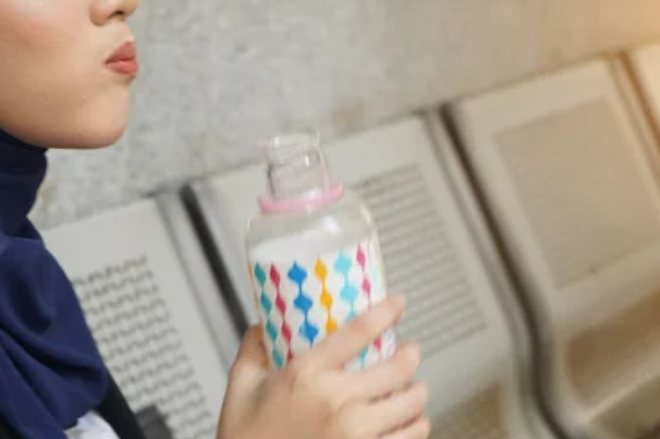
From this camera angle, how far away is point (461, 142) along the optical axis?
232 centimetres

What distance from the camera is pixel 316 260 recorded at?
936mm

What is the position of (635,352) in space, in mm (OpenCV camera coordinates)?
(571, 247, 2514)

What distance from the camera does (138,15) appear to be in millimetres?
1844

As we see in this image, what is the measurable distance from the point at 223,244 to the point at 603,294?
0.87 meters

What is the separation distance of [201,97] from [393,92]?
1.44 feet

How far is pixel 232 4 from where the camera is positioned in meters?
1.97

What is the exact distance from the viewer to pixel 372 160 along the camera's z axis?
2164 mm

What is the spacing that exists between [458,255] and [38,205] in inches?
30.8

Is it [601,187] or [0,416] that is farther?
[601,187]

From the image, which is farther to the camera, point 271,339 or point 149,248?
point 149,248

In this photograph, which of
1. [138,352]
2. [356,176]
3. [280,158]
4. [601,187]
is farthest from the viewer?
[601,187]

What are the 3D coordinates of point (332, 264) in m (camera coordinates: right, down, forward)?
(0.00, 0.03, 0.94)

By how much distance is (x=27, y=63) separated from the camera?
100 centimetres

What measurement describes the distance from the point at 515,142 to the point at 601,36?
0.45m

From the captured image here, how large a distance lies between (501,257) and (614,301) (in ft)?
0.95

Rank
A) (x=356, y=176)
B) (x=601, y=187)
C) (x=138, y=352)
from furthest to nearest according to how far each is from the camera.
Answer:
1. (x=601, y=187)
2. (x=356, y=176)
3. (x=138, y=352)

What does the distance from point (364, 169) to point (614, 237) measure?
24.5 inches

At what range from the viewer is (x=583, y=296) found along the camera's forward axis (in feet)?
7.88

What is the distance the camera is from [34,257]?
3.40 feet

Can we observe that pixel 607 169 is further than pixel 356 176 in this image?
Yes

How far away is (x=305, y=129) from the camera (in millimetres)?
2129

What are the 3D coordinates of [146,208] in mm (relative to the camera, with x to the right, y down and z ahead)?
(-254, -15, 1830)
